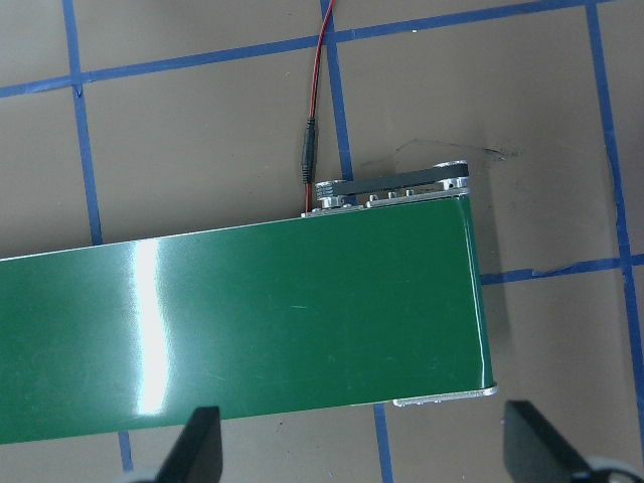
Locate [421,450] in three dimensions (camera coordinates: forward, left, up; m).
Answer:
(0.432, -0.086, -0.197)

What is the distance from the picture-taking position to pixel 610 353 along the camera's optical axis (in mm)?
423

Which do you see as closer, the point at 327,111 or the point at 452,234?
the point at 452,234

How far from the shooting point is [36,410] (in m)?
0.381

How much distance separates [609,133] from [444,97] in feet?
0.499

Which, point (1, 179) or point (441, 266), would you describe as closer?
point (441, 266)

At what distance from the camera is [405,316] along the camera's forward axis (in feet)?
1.209

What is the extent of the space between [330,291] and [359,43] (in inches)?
9.04

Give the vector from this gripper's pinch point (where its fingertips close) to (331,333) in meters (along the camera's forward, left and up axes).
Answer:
(0.212, 0.008, -0.016)

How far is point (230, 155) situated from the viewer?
434 mm

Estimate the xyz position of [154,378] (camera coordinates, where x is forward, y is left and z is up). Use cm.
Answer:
(37.9, 14.2, -11.5)

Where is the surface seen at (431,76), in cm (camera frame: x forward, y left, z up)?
(42.5, -9.4, 14.8)

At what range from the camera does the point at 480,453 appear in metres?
0.430

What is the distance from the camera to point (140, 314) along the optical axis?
0.379m

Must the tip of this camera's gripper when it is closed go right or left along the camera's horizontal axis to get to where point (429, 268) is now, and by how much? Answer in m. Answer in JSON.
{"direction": "right", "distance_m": 0.069}

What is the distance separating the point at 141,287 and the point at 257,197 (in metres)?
0.128

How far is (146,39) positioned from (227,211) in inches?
7.05

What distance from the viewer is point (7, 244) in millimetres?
445

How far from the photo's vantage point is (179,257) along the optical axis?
377 millimetres

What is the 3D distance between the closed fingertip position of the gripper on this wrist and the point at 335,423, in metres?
0.297

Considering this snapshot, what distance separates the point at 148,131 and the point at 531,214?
1.193 feet

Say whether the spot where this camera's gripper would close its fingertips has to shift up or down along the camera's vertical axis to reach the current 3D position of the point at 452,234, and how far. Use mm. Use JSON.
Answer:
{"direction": "up", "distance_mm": 63}

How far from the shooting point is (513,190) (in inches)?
16.69

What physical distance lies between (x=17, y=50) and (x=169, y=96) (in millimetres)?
156

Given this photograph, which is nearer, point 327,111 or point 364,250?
point 364,250
